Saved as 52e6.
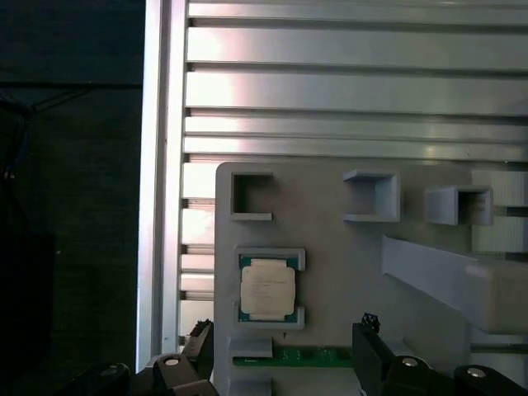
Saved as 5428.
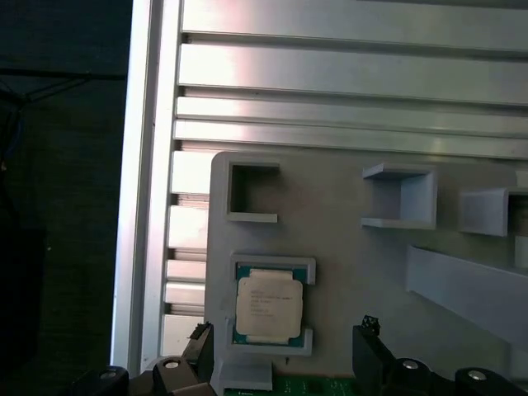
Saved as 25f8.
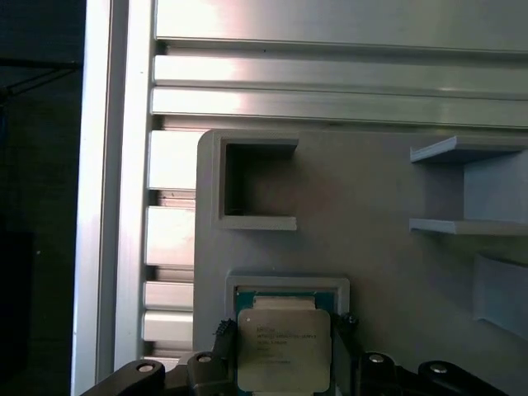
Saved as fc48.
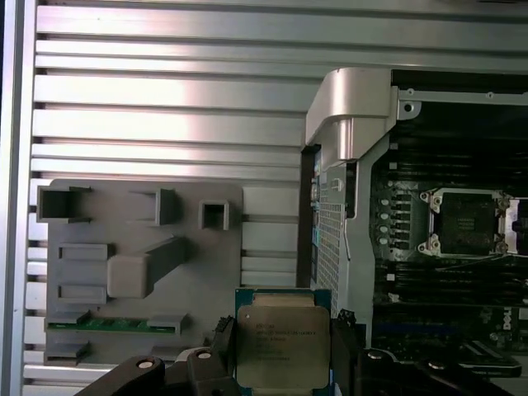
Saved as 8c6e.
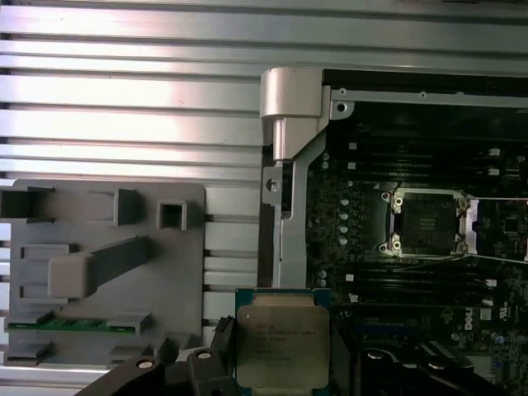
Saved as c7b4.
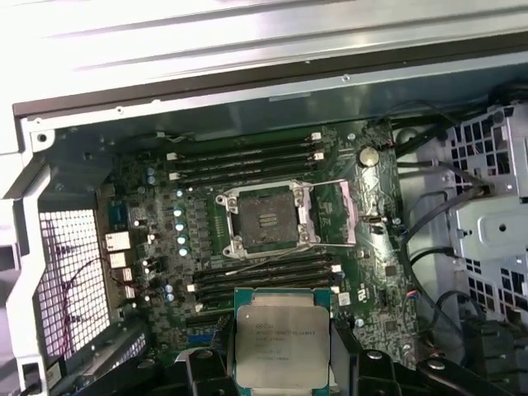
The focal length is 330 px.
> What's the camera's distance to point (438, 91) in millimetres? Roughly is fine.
276
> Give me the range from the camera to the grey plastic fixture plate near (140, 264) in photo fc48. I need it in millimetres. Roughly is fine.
226
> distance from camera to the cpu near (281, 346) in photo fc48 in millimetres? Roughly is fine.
150
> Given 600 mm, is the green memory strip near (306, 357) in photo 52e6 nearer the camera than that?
yes
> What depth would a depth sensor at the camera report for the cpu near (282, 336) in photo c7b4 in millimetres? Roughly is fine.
149
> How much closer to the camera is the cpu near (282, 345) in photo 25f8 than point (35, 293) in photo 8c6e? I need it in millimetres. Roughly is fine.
206
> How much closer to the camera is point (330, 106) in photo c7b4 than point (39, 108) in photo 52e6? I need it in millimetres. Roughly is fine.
745
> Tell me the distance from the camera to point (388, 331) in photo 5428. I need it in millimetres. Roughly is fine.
229
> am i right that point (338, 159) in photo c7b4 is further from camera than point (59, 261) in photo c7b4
yes
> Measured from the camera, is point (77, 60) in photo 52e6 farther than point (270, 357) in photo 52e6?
yes
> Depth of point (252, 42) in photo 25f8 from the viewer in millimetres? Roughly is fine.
172
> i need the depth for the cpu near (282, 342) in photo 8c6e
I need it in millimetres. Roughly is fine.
149
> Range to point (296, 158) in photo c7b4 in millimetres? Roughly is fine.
341
